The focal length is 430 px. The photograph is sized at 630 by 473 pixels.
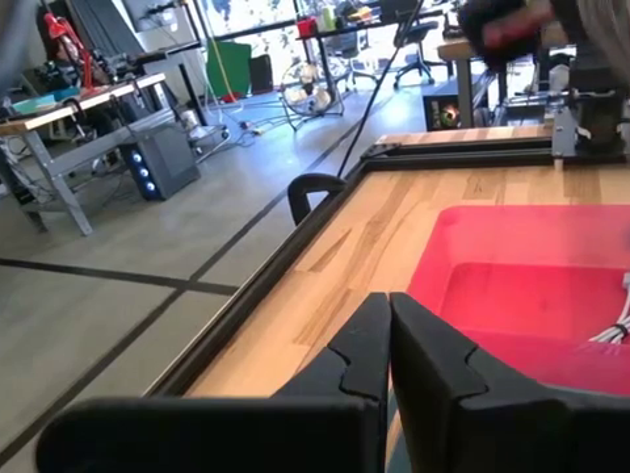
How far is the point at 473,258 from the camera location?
1.529 feet

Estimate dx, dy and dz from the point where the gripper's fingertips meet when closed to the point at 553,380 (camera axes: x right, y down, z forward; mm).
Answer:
(139, 76, 160)

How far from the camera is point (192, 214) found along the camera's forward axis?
3414mm

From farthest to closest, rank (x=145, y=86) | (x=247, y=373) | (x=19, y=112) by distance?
(x=145, y=86) → (x=19, y=112) → (x=247, y=373)

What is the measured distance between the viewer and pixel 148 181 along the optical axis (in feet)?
12.50

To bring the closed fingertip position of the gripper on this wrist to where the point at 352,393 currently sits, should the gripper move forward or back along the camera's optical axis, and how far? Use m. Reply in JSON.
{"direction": "back", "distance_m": 0.049}

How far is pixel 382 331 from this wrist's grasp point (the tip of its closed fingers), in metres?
0.03

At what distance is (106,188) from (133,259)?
1.93 metres

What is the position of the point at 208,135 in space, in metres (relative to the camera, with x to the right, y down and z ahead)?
(-1.181, -1.119, 4.864)

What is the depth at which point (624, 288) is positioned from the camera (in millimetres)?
376

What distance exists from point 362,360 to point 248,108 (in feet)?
19.89

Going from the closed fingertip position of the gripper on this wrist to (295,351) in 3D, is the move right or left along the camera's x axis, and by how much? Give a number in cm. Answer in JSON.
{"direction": "left", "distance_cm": 3.8}

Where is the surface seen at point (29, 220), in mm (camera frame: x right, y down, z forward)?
(-2599, -149, 4087)

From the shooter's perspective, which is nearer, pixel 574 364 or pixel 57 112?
pixel 574 364

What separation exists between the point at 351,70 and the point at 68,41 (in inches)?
114.18

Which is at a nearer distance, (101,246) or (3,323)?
(3,323)

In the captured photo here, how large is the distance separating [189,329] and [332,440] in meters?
2.21

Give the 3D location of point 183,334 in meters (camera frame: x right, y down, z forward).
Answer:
(-0.627, 0.469, 2.086)

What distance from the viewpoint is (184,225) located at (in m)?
3.27

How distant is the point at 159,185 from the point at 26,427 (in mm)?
2336

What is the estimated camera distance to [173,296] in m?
2.42

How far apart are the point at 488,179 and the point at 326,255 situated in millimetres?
288

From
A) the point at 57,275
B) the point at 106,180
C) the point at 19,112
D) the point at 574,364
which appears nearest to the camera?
the point at 574,364

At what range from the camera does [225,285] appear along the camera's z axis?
2.37 m

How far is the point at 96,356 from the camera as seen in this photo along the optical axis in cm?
212.1

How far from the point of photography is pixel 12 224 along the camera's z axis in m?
4.35

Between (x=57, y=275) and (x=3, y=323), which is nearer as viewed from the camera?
(x=3, y=323)
